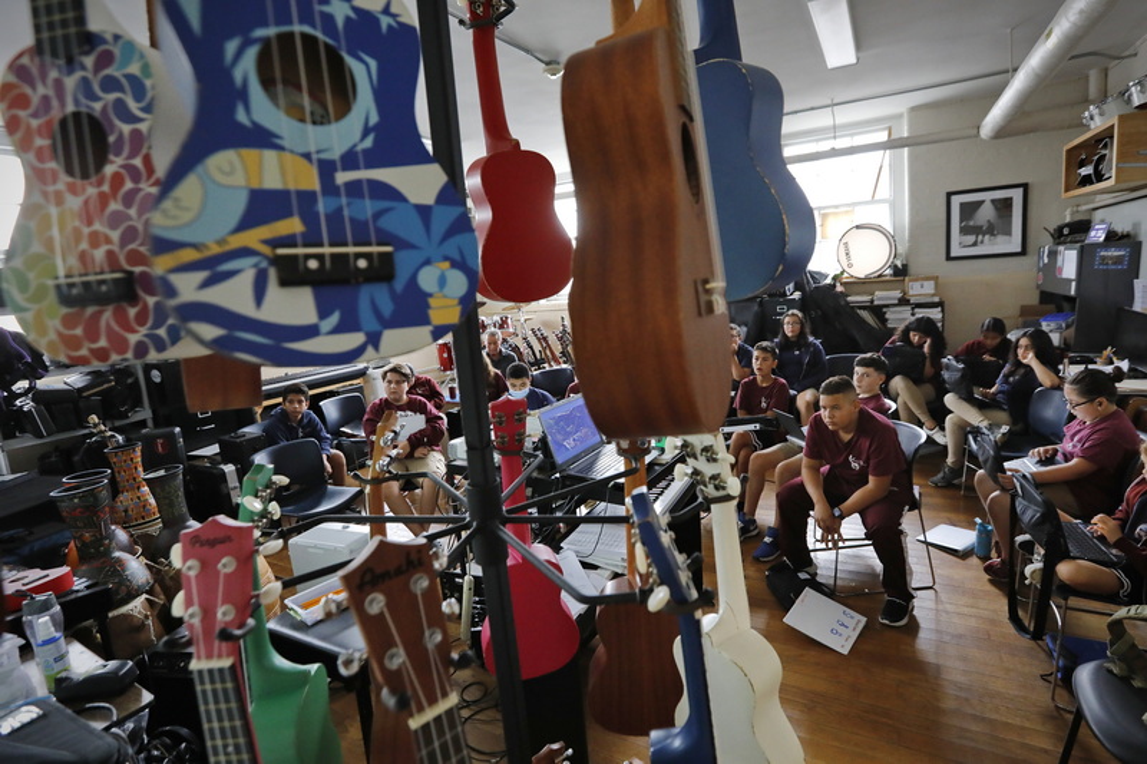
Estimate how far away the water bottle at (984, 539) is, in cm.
331.3
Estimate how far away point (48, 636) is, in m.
1.55
